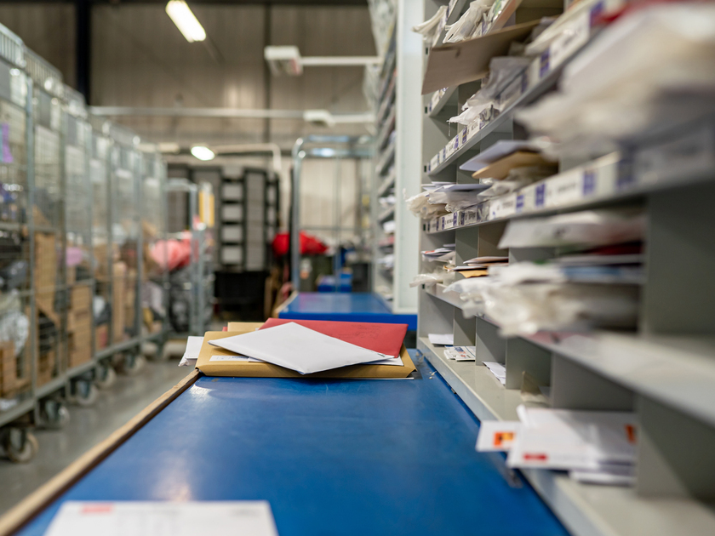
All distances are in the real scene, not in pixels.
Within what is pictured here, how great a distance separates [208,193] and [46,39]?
16.2 feet

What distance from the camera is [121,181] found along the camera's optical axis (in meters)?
4.28

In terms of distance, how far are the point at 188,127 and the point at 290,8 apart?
2.65 metres

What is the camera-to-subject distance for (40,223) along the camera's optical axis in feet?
9.68

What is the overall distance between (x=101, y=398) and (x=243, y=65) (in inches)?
257

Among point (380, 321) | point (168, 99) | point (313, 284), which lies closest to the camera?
point (380, 321)

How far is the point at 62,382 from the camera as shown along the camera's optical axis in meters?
3.18

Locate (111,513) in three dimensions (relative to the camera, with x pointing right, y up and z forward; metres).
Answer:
(-0.26, -0.26, 0.51)

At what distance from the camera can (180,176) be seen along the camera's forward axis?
747 centimetres

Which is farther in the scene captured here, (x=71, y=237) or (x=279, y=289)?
(x=279, y=289)

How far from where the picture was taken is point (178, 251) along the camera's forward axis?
17.7 ft

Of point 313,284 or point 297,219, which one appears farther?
point 313,284

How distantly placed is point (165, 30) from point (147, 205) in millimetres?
5028

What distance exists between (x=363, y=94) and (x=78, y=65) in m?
4.67

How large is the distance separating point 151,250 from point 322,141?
80.4 inches

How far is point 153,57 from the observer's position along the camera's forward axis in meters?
8.43

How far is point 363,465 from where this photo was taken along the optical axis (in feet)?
2.26

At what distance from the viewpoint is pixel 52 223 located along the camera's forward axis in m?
3.09

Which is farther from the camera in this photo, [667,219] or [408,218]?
[408,218]

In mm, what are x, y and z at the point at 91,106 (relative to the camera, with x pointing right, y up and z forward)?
(-4434, 2686, 8182)

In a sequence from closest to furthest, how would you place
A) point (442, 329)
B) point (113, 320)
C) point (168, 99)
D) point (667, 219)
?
point (667, 219), point (442, 329), point (113, 320), point (168, 99)

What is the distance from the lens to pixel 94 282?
3.66 m

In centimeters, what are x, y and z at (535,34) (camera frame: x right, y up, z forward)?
(27, 35, 78)
